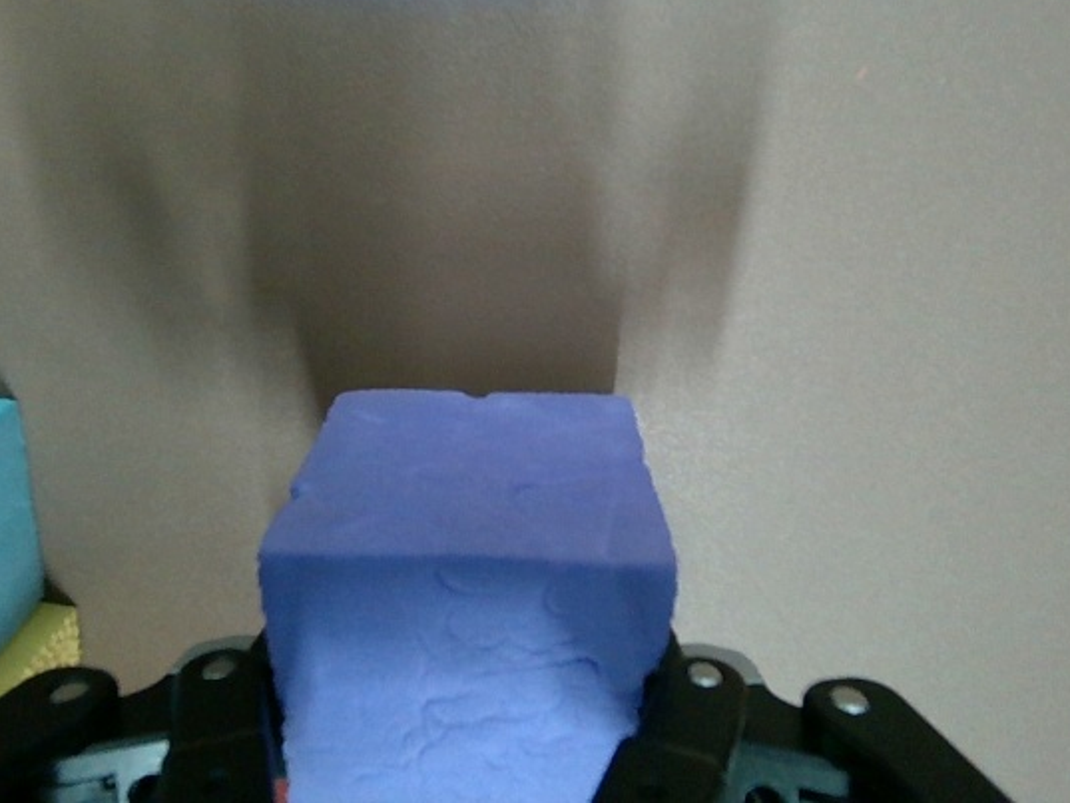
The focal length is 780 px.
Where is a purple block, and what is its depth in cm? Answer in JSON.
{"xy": [471, 564], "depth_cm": 10.9}
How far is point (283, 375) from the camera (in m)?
0.175
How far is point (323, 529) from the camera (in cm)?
11.4
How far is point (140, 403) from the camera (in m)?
0.178
